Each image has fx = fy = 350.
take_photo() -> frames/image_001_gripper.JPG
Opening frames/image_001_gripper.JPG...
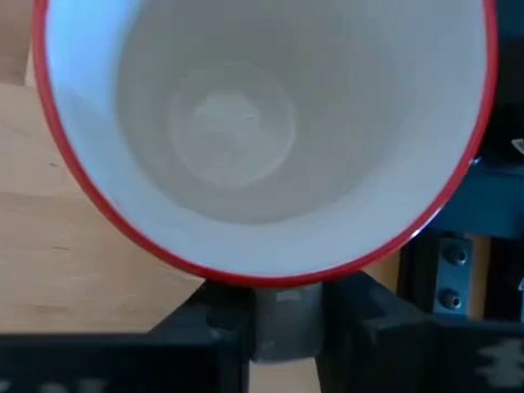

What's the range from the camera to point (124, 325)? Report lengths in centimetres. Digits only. 15.5
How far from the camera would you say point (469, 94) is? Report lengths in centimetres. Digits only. 7.3
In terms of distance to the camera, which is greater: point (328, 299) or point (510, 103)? point (510, 103)
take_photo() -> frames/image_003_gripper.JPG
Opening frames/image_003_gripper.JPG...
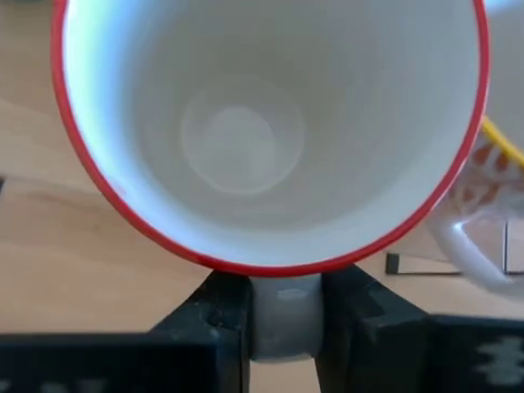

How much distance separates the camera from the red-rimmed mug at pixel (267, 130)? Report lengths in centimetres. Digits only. 13.5
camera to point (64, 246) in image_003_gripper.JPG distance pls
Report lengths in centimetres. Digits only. 33.3
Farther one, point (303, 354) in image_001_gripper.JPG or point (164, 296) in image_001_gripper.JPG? point (164, 296) in image_001_gripper.JPG
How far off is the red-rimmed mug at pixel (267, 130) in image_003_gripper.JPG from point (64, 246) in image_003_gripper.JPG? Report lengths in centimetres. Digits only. 28.7
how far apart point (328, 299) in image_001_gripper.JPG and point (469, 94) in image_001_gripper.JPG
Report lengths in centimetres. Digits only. 5.1
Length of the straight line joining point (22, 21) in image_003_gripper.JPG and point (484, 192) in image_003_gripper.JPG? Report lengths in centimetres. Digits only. 27.5
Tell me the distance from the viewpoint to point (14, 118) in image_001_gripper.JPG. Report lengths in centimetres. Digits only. 14.4
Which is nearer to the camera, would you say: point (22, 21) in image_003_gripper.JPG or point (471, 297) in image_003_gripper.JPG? point (22, 21) in image_003_gripper.JPG
